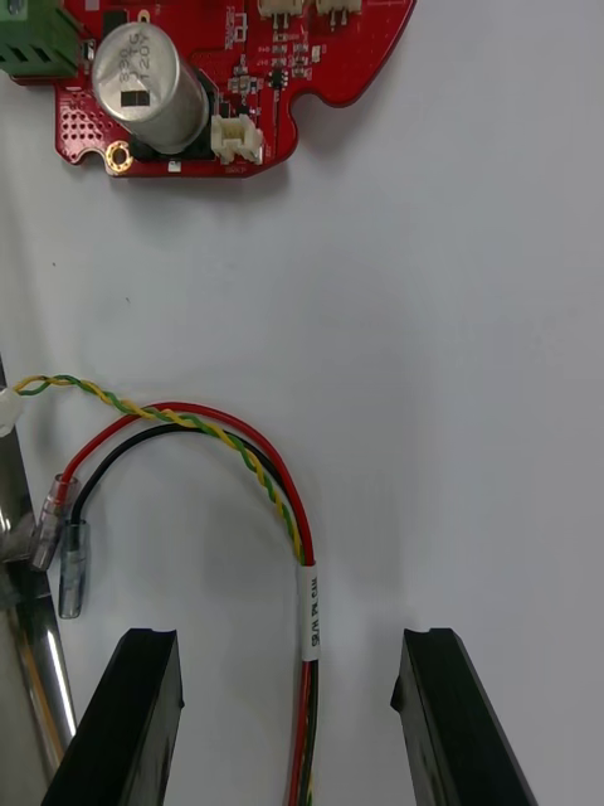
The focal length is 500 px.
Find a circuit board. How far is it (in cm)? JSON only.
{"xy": [188, 76], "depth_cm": 8.5}
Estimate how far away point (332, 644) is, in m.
0.121
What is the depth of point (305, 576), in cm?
11.7
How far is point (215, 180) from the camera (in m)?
0.107
